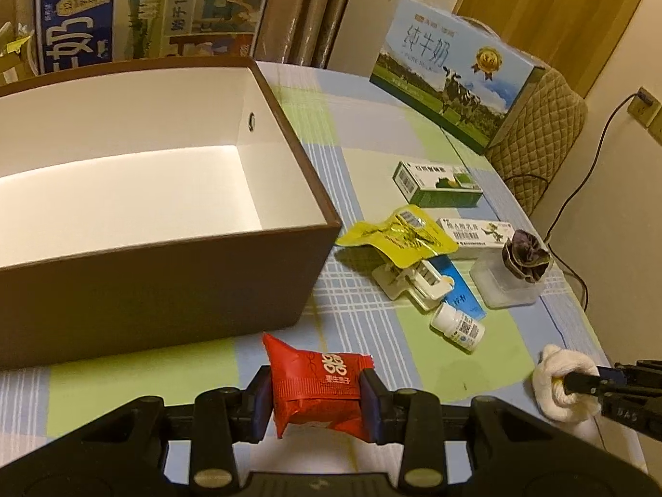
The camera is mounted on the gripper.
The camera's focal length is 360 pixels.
the small white bottle at (465, 331) real width (cm):
2.7
more remote of the brown box at (117, 209) and the red snack packet:
brown box
the small white bottle at (465, 331)–the red snack packet at (315, 387) distance (cm):
21.7
